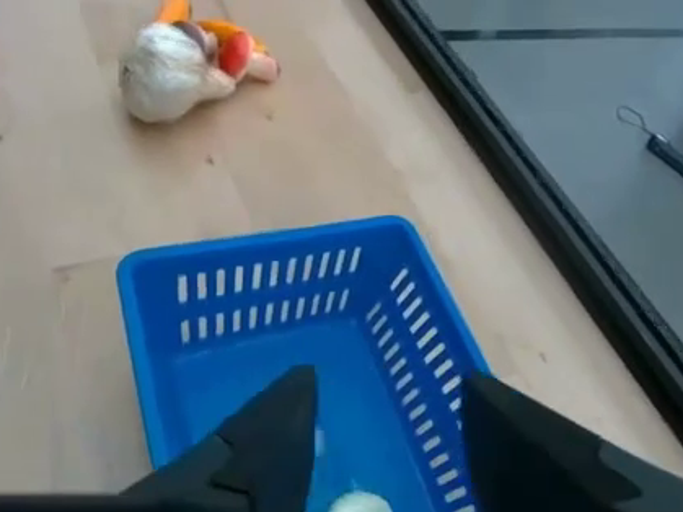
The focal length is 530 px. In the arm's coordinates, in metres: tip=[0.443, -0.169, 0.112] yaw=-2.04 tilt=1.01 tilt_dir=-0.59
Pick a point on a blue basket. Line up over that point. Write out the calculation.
Blue basket: pixel (245, 353)
Going straight down, the gripper lands at: (321, 506)
Offset right in the picture ≈ -0.033 m
Offset up in the picture ≈ 0.064 m
Picture right, in the arm's axes = (cos(yaw), sin(yaw)) = (cos(-2.04), sin(-2.04)) = (-0.452, -0.892)
Picture up, in the arm's axes = (-sin(yaw), cos(yaw)) = (0.892, -0.452)
Move = offset right · picture right + offset up · picture up = -0.033 · (-0.452, -0.892) + 0.064 · (0.892, -0.452) = (0.072, 0.001) m
Goal = tip + move = (0.443, -0.169) + (0.072, 0.001) = (0.515, -0.168) m
Length of the move = √(0.072² + 0.001²) = 0.072 m
Already lined up (within 0.02 m)? 0.072 ≥ 0.02, so no
